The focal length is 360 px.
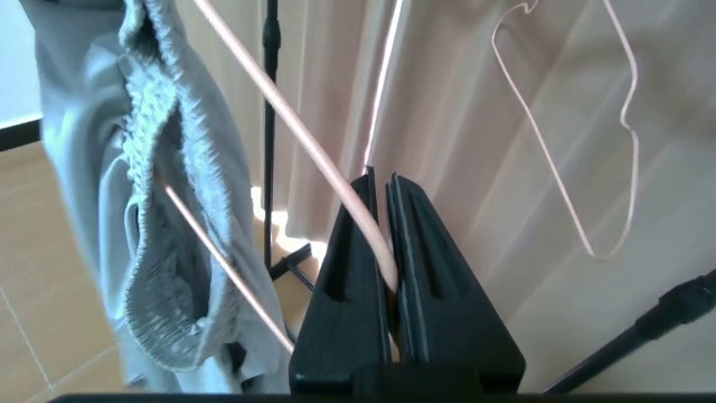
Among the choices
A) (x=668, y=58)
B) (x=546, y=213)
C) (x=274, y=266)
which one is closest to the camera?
(x=668, y=58)

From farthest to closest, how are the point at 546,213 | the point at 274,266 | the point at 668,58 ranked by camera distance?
the point at 274,266 → the point at 546,213 → the point at 668,58

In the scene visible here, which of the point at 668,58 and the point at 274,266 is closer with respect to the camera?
the point at 668,58

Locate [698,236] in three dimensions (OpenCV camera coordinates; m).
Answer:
(0.515, 0.053, 0.543)

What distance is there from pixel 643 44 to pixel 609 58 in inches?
1.56

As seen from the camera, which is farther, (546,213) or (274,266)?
(274,266)

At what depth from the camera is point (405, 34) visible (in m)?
0.627

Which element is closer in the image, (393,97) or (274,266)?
(393,97)

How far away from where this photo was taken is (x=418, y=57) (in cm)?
64.1

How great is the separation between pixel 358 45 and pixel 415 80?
0.127 m

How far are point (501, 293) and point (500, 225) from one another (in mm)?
198

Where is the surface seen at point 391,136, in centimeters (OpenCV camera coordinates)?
(7.1, -13.8, 76.5)

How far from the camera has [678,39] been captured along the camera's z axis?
448 mm

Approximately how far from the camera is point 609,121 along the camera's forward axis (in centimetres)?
54.0

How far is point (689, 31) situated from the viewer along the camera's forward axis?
0.438 meters

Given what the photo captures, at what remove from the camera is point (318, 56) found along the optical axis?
0.724 meters

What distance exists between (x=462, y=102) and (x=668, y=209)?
35.7cm

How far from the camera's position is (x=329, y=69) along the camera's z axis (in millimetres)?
739

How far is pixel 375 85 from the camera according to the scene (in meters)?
0.714

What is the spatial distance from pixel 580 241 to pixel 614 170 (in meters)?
0.157

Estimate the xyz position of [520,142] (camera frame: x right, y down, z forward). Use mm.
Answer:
(286, -103, 635)

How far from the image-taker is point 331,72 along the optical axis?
733 mm

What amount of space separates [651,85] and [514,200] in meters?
0.287
